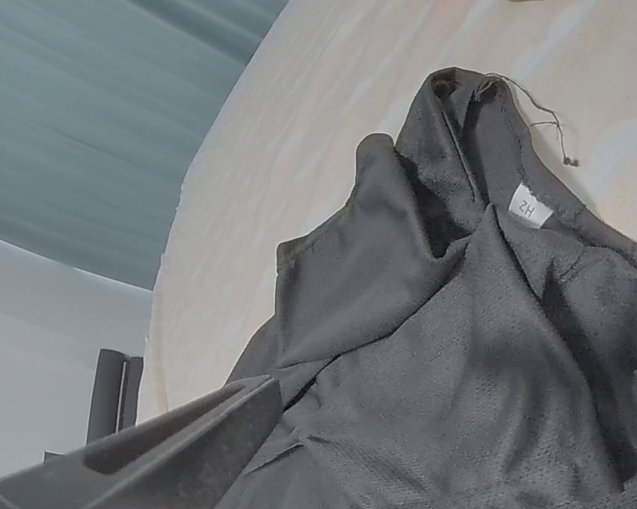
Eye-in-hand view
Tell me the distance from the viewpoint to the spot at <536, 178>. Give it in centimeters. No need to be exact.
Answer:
Approximately 13 cm.
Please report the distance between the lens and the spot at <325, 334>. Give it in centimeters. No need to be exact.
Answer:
Approximately 22 cm.
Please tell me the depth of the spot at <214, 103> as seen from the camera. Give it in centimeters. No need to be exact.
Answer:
Approximately 169 cm.
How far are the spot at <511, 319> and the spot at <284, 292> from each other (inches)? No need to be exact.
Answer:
Approximately 7 in.
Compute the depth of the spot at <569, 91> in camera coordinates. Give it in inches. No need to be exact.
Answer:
Approximately 5 in.
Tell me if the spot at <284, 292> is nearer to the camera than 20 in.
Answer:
Yep.
